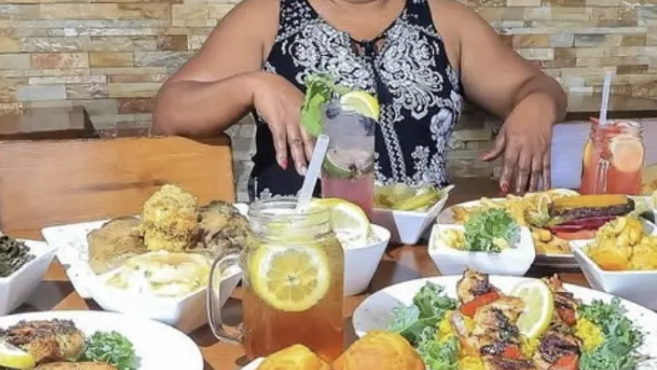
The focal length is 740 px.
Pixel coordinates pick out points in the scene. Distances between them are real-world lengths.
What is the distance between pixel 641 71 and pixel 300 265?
3442 mm

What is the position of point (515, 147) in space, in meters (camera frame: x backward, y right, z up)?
(-1.90, 0.49, 0.10)

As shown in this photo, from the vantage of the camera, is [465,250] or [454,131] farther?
[454,131]

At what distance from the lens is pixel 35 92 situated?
3189 mm

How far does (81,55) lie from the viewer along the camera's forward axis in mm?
3179

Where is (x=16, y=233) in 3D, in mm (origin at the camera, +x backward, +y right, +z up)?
(-1656, -687, -108)

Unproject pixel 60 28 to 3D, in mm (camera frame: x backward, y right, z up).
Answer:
(-3120, -1114, 653)

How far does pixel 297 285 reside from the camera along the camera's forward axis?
0.93m

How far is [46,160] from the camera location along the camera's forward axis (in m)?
1.83

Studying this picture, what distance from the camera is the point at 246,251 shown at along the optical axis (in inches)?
38.5

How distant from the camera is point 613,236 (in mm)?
1212

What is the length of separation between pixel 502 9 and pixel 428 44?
4.47 feet

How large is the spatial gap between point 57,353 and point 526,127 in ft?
4.50

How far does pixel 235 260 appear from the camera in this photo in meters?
1.06

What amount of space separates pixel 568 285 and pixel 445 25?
145 centimetres

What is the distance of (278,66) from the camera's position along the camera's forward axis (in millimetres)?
2283

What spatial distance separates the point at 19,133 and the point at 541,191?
5.85ft

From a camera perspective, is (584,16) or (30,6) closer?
(30,6)

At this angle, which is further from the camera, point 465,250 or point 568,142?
point 568,142

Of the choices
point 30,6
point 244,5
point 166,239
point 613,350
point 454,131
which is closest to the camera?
point 613,350

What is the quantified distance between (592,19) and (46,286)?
10.4ft

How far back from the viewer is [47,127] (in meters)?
2.72

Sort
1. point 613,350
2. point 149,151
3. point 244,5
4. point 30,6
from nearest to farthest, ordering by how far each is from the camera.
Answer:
point 613,350 < point 149,151 < point 244,5 < point 30,6
